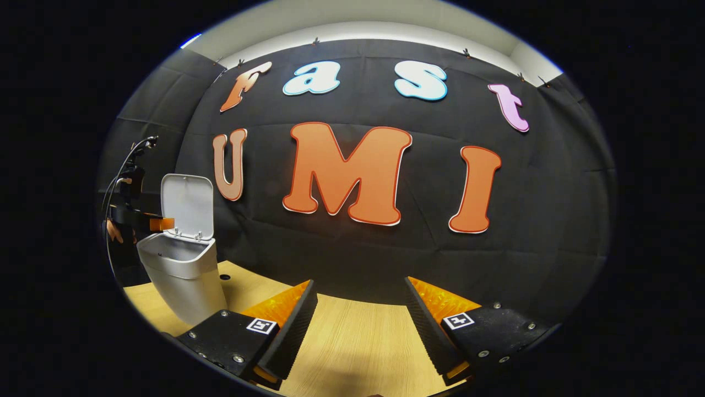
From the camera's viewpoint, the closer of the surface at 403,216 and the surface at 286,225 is the surface at 403,216.
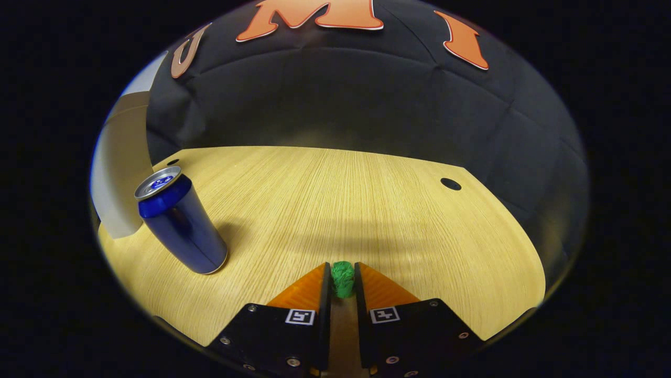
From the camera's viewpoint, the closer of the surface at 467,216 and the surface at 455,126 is the surface at 467,216.
